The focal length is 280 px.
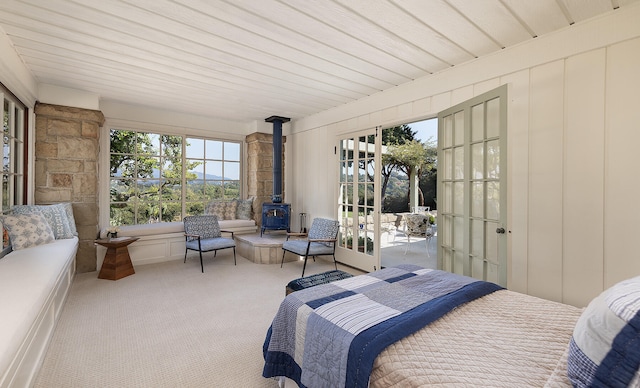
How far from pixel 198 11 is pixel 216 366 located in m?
2.70

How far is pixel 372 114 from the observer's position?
13.9ft

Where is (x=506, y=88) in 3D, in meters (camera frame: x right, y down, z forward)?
(1.60, -0.90, 2.41)

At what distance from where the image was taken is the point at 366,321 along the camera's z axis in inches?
54.5

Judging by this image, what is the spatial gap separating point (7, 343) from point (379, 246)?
3718 mm

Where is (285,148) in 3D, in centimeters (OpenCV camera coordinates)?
(-75, -99, 614)

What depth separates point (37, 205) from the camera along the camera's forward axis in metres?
3.62

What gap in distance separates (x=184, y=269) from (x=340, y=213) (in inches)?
105

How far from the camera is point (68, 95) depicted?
3.98 m

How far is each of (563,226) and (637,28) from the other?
1568 mm

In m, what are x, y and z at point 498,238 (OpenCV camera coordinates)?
(1.59, 0.40, 2.50)

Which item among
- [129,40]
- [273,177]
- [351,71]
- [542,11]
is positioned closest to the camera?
[542,11]

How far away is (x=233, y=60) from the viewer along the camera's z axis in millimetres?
3062

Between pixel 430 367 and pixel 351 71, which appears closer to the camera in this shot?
pixel 430 367

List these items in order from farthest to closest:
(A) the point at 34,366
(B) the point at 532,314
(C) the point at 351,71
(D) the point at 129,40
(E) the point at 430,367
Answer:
(C) the point at 351,71 → (D) the point at 129,40 → (A) the point at 34,366 → (B) the point at 532,314 → (E) the point at 430,367

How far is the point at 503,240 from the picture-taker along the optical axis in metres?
2.41

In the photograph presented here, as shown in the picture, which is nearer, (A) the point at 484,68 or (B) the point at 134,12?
(B) the point at 134,12

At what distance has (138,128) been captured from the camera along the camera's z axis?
4.98 metres

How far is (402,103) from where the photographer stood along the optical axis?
3789mm

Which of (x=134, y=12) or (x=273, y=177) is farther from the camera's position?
(x=273, y=177)

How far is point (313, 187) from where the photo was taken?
214 inches

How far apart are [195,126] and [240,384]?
481 cm

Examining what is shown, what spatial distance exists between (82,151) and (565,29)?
19.4ft
